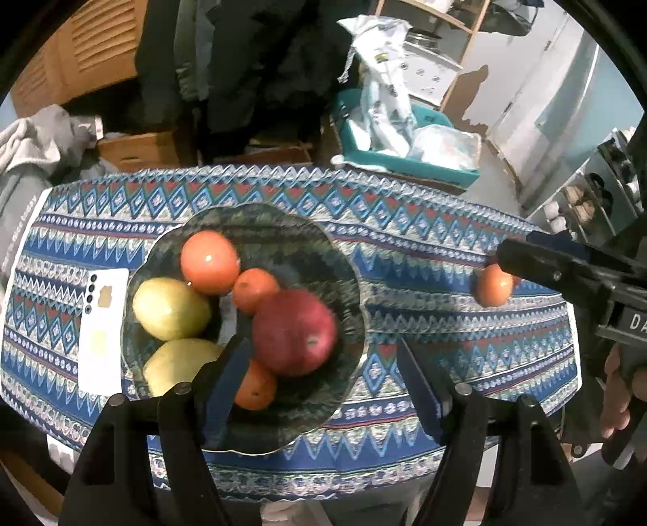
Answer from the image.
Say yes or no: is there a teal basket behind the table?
Yes, there is.
Give me the depth of the point located at column 138, row 152.
56.0 centimeters
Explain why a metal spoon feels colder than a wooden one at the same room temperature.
Metal conducts heat away from your hand faster than wood does.
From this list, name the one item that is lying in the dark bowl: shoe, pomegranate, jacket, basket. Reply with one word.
Pomegranate
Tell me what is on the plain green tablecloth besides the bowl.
The tablecloth is actually blue and patterned, and besides the bowl it holds a white rectangular object and an orange fruit.
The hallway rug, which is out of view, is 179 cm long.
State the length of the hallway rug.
The hallway rug is 179 cm long.
